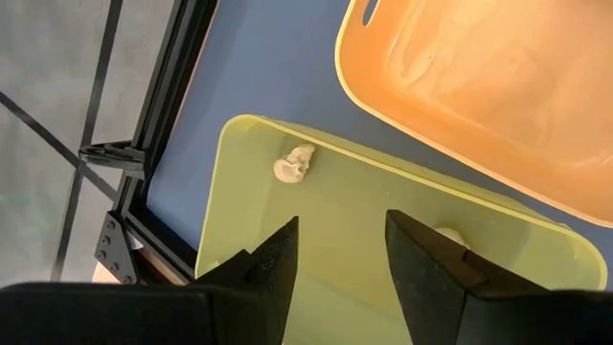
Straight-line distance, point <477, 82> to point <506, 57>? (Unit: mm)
18
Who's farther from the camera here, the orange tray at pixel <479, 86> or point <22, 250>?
point <22, 250>
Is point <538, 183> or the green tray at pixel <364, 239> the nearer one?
point <538, 183>
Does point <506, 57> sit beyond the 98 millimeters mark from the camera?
yes
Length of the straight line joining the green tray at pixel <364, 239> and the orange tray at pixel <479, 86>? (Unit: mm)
122
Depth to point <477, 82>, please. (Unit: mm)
176
